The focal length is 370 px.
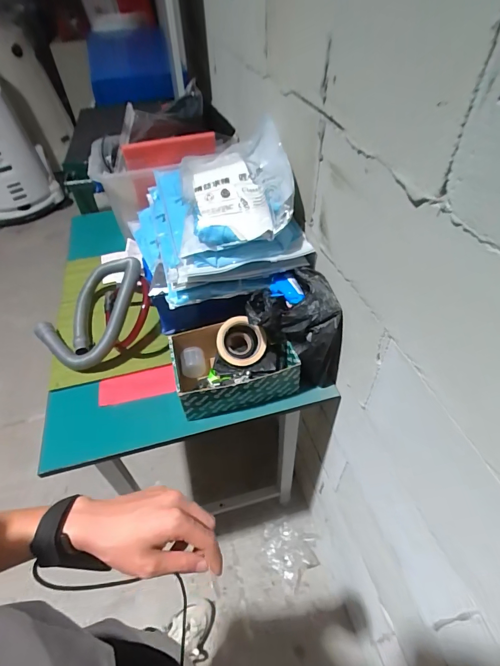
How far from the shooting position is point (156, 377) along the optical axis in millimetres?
841

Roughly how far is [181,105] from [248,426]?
3.732 ft

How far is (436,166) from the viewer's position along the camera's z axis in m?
0.396

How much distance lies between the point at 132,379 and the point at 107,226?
810mm

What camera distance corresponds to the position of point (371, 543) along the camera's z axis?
85.4 cm

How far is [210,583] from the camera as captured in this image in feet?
3.946

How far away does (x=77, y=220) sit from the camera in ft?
4.798

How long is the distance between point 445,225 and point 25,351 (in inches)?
83.08

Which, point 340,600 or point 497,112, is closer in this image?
point 497,112

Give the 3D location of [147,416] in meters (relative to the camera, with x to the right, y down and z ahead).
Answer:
(-0.224, 0.183, 0.806)

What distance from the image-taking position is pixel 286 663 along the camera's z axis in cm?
104.9

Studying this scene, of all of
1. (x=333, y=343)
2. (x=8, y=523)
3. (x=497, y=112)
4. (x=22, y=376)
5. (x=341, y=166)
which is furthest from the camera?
(x=22, y=376)

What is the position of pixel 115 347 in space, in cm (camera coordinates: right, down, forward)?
(-31.5, 3.5, 86.6)

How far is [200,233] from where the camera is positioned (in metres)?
0.729

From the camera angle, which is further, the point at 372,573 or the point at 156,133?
the point at 156,133

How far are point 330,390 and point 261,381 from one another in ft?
0.575

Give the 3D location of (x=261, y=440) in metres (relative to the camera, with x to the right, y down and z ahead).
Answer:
(0.048, 0.438, 1.500)

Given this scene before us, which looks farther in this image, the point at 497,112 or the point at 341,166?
the point at 341,166

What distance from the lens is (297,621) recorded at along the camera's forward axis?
111.2cm

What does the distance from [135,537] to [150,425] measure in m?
0.489

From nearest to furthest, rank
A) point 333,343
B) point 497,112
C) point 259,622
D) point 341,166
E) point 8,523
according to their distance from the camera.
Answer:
point 497,112
point 8,523
point 341,166
point 333,343
point 259,622

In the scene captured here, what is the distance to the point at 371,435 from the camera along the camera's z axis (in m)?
0.712

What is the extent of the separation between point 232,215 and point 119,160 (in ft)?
1.898
